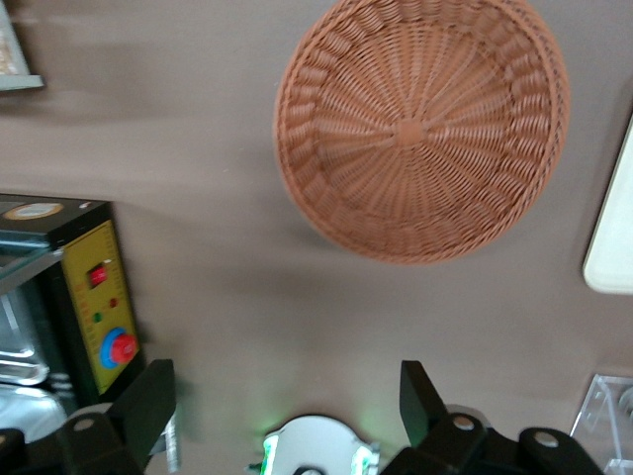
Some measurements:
the basket at [421, 129] distance from viewpoint = 17 in
left or right the basket at [421, 129] = Right
TCP vertical move in camera frame for the basket at [421, 129] = Up
